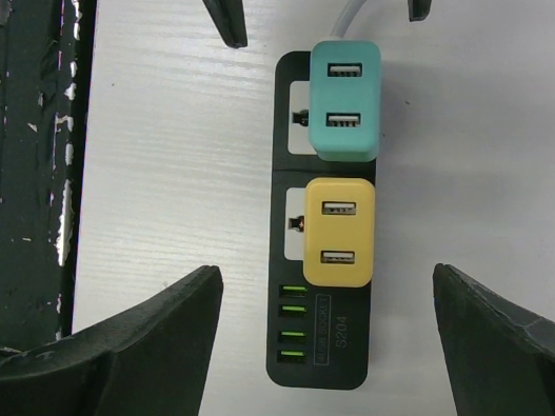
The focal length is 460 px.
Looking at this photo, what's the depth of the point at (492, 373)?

Roughly 8.9 centimeters.

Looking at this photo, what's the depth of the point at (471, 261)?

Roughly 22.7 centimeters.

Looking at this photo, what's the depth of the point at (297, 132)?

Roughly 21.2 centimeters.

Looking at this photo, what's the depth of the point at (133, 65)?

Roughly 25.9 centimeters.

